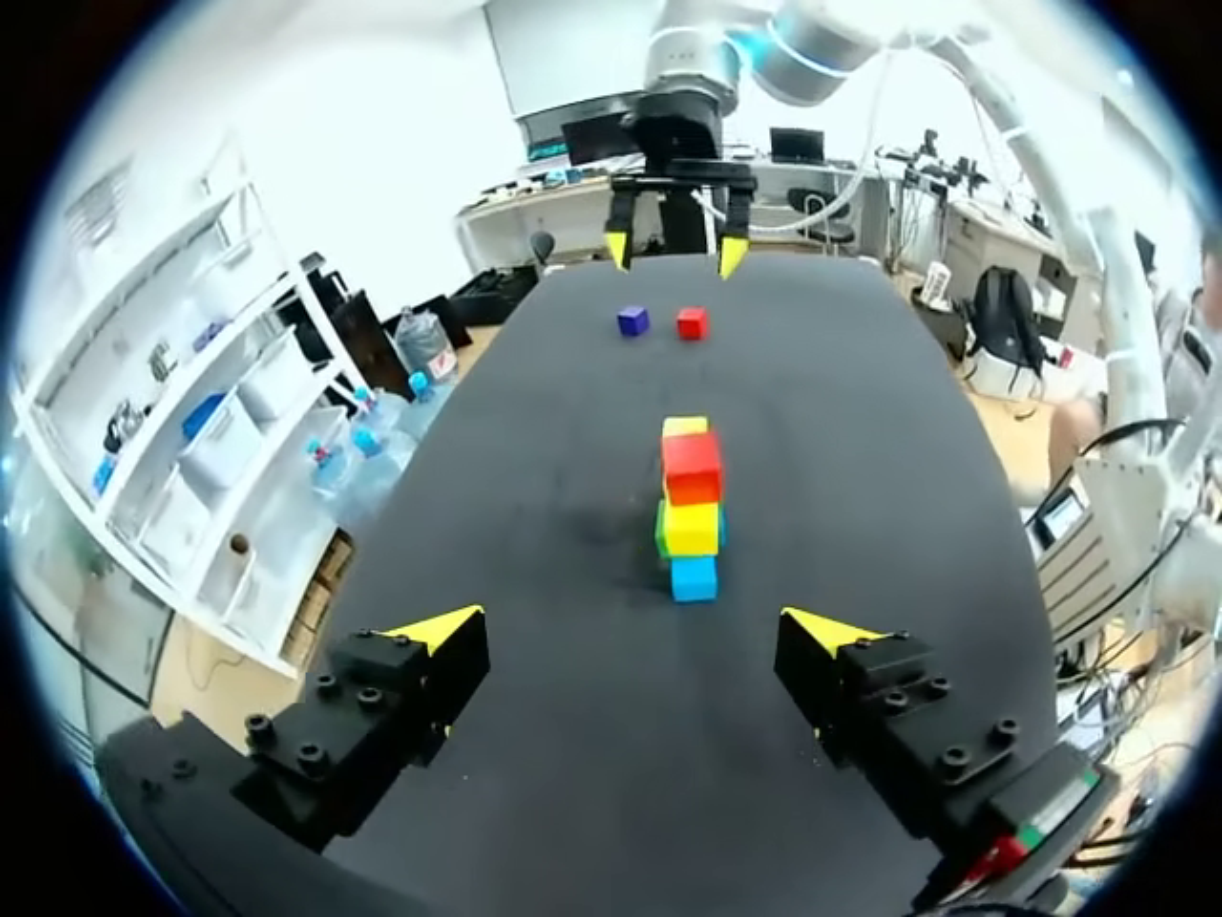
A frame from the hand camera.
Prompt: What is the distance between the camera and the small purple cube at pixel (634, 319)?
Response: 51.7 cm.

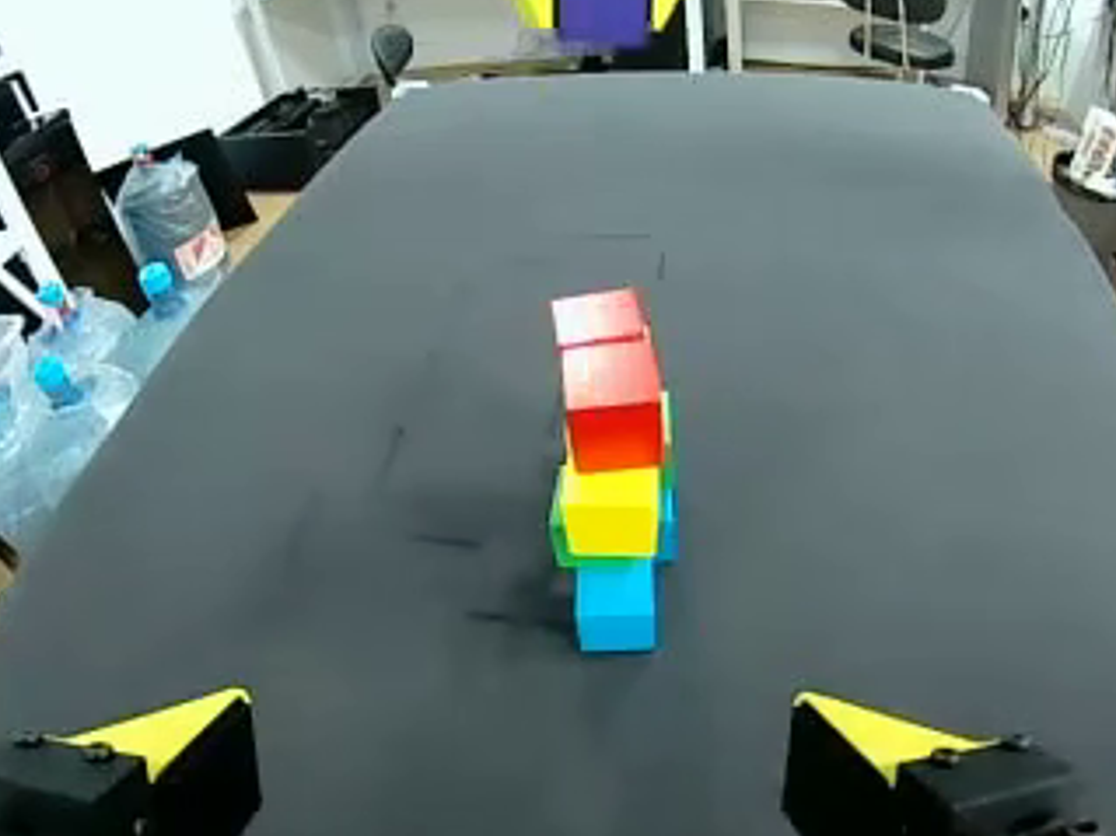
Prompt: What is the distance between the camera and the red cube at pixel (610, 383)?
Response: 23.2 cm.

